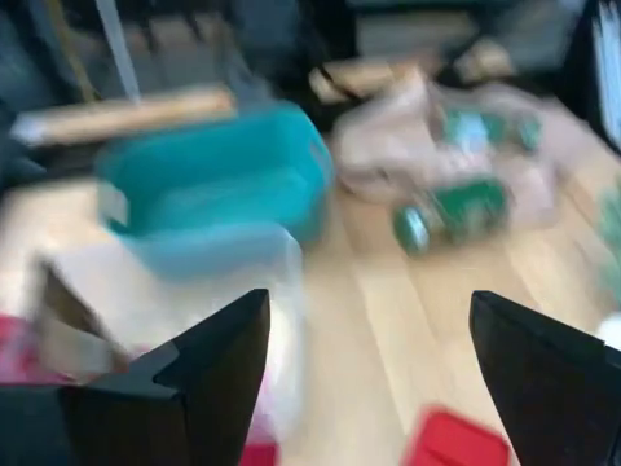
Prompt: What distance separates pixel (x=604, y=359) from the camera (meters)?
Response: 0.067m.

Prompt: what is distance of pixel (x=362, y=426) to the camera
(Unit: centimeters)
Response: 29.8cm.

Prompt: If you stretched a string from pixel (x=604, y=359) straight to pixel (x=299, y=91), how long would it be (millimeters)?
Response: 474mm.

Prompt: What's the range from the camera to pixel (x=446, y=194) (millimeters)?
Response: 388mm.

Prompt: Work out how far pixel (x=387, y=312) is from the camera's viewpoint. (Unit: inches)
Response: 14.2in.

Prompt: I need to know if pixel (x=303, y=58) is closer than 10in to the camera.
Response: No.

